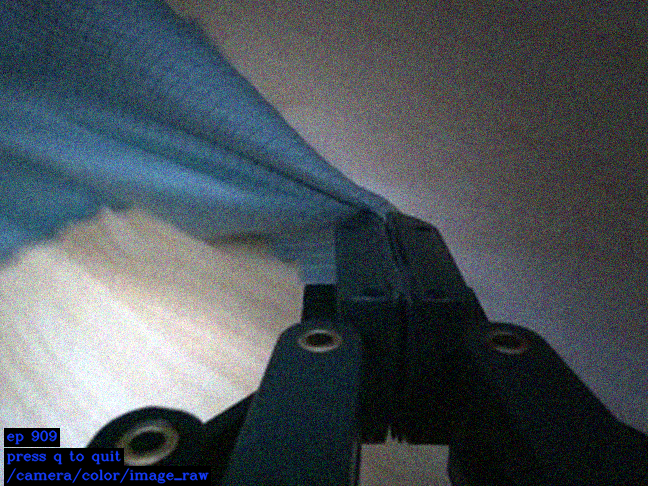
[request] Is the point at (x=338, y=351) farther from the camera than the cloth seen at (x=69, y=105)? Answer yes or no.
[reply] no
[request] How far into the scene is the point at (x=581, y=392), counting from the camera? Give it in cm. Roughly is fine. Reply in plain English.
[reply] I'd estimate 6 cm.
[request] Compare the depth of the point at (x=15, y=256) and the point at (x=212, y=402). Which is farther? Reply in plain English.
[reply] It would be the point at (x=15, y=256).
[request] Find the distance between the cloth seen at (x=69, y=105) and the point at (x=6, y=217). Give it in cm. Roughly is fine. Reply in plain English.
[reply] Straight line: 4 cm.
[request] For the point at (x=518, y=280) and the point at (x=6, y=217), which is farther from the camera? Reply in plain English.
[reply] It's the point at (x=6, y=217).
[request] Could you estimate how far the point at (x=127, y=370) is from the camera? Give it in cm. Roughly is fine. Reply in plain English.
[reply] 13 cm.
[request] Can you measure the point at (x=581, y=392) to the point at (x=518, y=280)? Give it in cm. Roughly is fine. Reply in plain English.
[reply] They're about 8 cm apart.
